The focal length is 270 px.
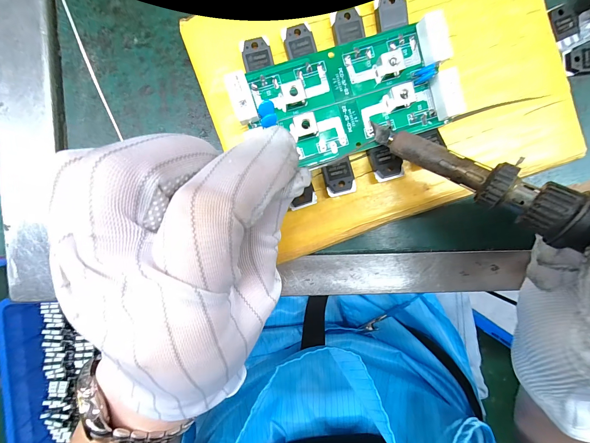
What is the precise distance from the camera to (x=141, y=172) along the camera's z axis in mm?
72

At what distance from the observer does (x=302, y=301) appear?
1.138 feet

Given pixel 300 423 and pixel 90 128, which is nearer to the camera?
pixel 90 128

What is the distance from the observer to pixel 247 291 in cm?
11.0

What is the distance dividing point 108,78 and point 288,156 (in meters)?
0.132

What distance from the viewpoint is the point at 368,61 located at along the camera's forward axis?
0.140m

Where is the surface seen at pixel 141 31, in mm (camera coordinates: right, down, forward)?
(-89, -110, 158)

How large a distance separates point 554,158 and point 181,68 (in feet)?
0.721

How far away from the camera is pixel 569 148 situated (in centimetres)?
15.7

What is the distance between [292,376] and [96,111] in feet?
0.832

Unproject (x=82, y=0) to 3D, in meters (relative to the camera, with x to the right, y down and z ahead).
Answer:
(-0.120, -0.124, 0.154)

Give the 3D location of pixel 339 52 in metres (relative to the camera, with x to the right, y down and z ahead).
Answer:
(0.022, -0.086, 0.139)

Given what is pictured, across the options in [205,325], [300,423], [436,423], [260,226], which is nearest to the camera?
[205,325]

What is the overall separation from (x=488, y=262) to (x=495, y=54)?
118 mm

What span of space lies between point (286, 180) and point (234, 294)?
0.159 feet

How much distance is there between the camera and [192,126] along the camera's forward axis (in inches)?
6.40

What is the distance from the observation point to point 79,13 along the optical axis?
0.153 metres

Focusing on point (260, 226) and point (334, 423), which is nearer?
point (260, 226)

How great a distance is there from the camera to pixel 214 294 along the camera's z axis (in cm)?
8.1

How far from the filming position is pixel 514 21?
14.9 cm

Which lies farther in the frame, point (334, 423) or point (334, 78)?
point (334, 423)

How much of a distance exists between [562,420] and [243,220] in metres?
0.186

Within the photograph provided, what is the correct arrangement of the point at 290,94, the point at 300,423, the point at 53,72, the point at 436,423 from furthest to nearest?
the point at 300,423 > the point at 436,423 > the point at 53,72 > the point at 290,94
